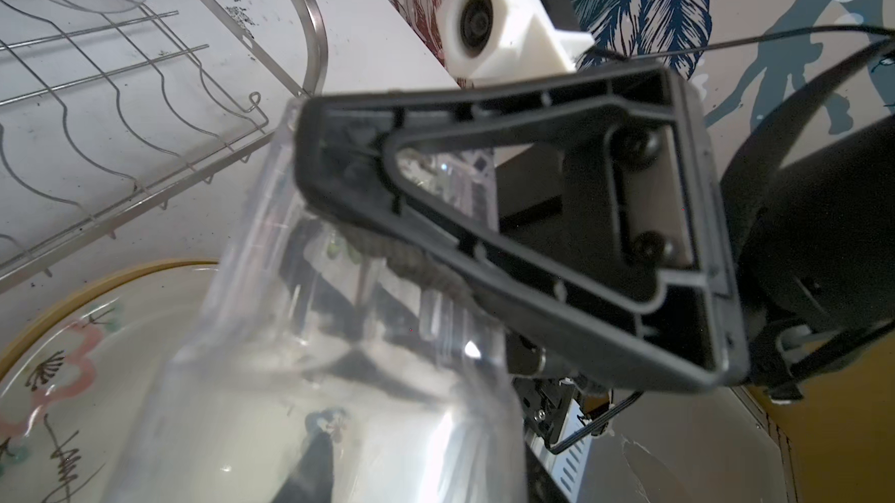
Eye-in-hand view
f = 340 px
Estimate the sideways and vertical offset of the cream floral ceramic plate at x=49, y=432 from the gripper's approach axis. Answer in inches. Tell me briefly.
Move 7.5 in left and 2.9 in down.
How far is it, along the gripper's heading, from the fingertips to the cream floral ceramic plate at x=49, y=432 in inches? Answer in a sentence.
In the gripper's forward direction, the gap from the tips to the cream floral ceramic plate measures 2.4 in.
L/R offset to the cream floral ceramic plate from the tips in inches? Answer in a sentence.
Measured sideways from the fingers, the position of the cream floral ceramic plate is 7.5 in left.
